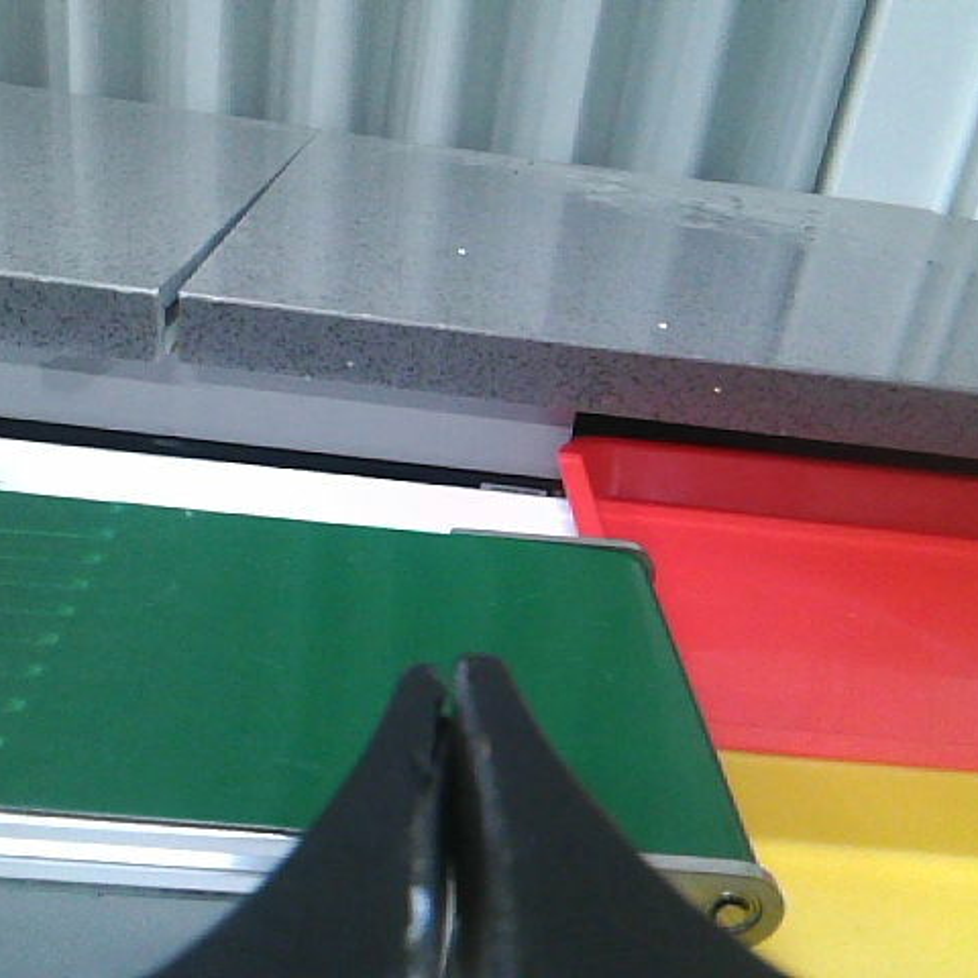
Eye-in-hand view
Does the TCP fall short of the green conveyor belt located at x=11, y=650 after 70 mm along its heading?
Answer: yep
the red tray located at x=866, y=612 or the yellow tray located at x=911, y=871 closer to fingers
Answer: the yellow tray
The green conveyor belt located at x=11, y=650 is to the right of the end effector, true?
Answer: nope
